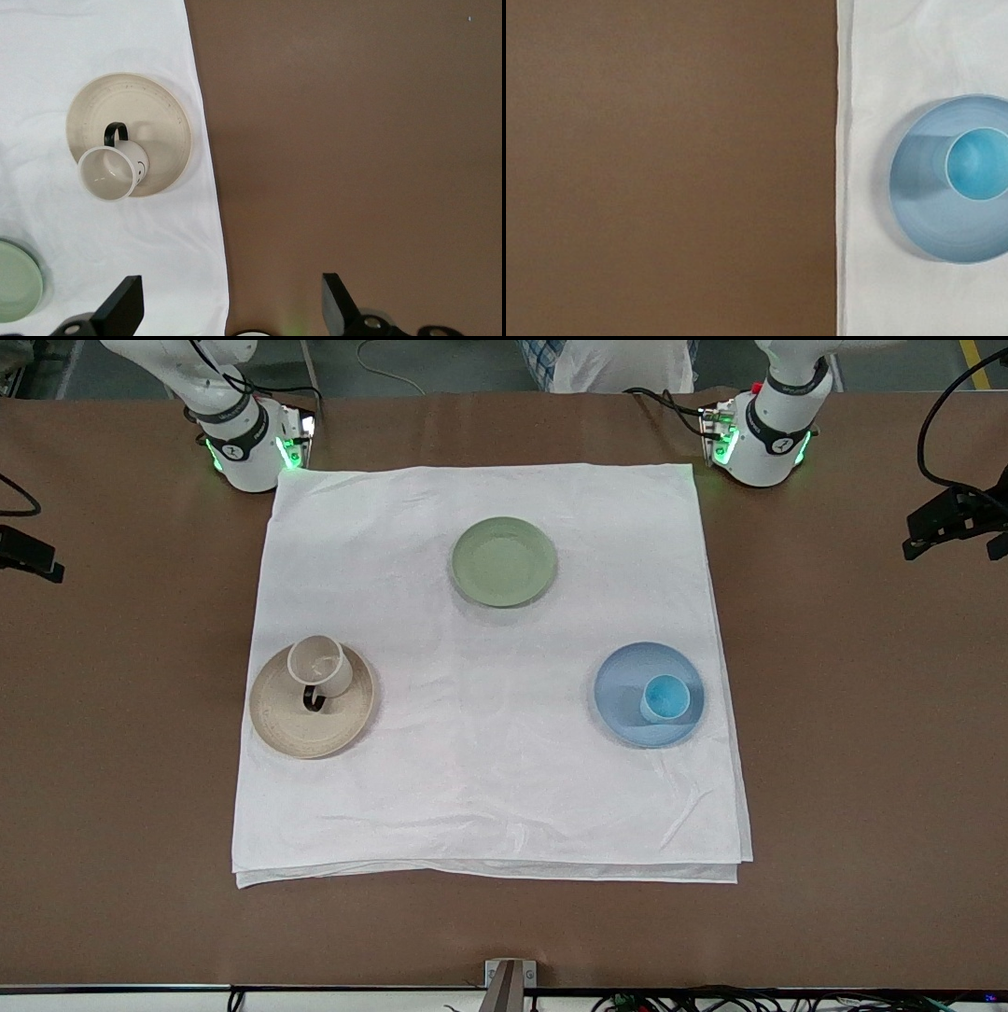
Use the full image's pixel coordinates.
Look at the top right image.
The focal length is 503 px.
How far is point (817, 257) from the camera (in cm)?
62.3
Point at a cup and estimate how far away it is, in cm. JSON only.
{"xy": [980, 162], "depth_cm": 58.3}
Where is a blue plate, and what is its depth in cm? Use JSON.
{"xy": [931, 206], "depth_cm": 60.8}
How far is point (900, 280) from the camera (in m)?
0.63
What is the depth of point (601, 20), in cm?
56.1
